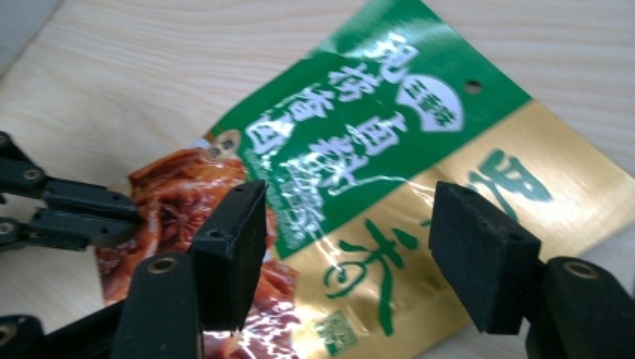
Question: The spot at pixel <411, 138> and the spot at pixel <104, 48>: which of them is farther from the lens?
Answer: The spot at pixel <104, 48> is more distant.

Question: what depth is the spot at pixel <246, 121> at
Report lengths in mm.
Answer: Looks like 186 mm.

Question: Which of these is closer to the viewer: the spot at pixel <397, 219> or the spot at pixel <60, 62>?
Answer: That's the spot at pixel <397, 219>.

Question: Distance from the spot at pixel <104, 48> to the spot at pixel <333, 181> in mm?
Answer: Straight line: 252 mm.

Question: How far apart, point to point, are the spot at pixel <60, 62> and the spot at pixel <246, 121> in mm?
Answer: Estimated: 226 mm.

